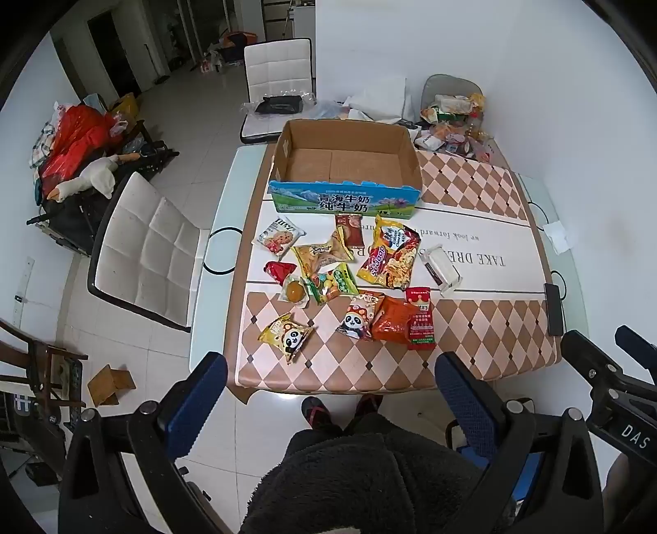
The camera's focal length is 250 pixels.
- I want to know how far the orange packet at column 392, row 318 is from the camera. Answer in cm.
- 48.9 centimeters
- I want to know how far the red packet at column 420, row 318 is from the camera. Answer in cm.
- 49.6 centimeters
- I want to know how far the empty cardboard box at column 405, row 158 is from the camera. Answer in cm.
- 62.3 centimeters
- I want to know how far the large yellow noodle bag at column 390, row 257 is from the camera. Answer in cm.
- 54.8 centimeters
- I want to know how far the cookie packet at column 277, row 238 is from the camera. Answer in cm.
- 56.8 centimeters
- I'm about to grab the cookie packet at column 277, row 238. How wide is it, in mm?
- 87 millimeters
